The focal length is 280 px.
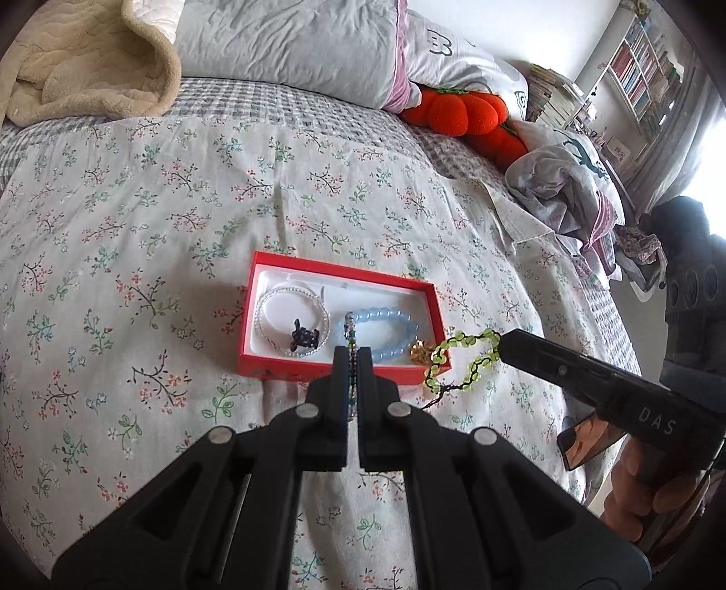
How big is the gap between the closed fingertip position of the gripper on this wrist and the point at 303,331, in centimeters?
8.4

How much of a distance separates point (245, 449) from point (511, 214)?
2.014 ft

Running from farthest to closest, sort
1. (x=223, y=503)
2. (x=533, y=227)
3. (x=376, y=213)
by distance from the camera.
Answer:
1. (x=533, y=227)
2. (x=376, y=213)
3. (x=223, y=503)

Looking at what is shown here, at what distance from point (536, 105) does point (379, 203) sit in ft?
3.573

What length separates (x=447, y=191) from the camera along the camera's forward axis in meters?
0.508

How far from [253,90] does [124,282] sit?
1.622ft

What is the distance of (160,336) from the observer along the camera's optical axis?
199mm

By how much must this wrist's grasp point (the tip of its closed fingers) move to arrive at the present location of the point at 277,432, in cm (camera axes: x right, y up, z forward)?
(-2.0, -0.5, -6.4)

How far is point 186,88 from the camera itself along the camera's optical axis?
15.76 inches

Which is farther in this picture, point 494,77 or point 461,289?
point 494,77

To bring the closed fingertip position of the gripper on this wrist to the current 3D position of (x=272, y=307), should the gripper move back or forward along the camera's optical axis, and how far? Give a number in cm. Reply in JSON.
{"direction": "forward", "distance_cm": 9.4}

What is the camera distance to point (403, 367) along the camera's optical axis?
21.1 cm

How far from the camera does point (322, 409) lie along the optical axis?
3.12 inches

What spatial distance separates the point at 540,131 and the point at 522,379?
31.68 inches

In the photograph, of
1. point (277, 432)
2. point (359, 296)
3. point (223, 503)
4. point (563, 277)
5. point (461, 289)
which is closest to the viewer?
point (223, 503)

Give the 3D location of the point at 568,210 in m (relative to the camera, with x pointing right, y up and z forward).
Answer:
(0.598, 0.208, 0.575)

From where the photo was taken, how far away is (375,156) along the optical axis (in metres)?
0.443

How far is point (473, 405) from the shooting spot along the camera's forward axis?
10.82 inches

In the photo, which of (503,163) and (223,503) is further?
(503,163)

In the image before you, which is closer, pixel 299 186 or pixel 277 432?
pixel 277 432

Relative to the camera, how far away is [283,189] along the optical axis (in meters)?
0.369

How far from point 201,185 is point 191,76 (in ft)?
1.337

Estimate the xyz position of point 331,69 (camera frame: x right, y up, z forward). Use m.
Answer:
(-0.044, 0.491, 0.495)

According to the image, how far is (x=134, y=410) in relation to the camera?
15.7 cm

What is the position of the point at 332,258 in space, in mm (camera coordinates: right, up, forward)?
(-20, 31, 314)

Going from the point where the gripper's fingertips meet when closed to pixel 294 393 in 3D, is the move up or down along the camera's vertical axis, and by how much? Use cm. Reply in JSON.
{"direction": "down", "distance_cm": 5.7}

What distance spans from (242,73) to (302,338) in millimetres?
625
